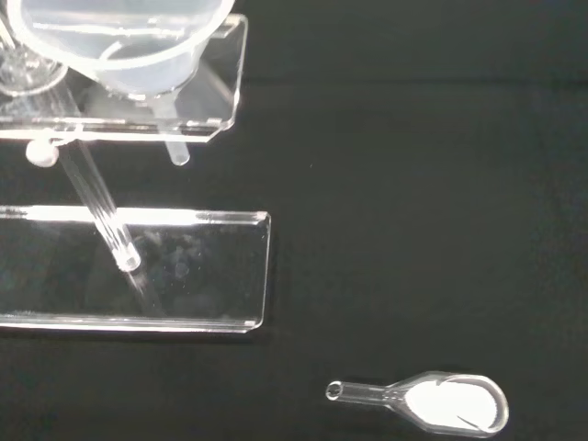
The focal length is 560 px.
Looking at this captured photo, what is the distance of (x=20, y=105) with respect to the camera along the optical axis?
25.2cm

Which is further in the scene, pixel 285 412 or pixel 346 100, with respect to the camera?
pixel 346 100

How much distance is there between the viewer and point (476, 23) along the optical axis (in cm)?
57.8

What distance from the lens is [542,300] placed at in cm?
39.4

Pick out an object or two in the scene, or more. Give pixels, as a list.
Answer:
- clear funnel (120,41)
- transparent stand (211,265)

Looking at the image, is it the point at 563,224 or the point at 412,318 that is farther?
the point at 563,224

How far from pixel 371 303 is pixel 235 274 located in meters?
0.10

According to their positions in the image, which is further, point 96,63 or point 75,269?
point 75,269

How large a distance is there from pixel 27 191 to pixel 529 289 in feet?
1.29

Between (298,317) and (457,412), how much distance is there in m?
0.12

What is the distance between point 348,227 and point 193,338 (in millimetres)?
143

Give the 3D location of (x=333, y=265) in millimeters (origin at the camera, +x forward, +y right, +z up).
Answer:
(413, 27, -33)

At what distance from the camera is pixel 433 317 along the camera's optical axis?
38.7 centimetres

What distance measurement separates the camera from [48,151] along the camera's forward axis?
0.27 meters

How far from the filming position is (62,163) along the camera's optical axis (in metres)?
0.31

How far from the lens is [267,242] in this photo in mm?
425

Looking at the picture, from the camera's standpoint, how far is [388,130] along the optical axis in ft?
1.61

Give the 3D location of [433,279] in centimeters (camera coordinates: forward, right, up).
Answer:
(40.5, 9.8, -4.2)
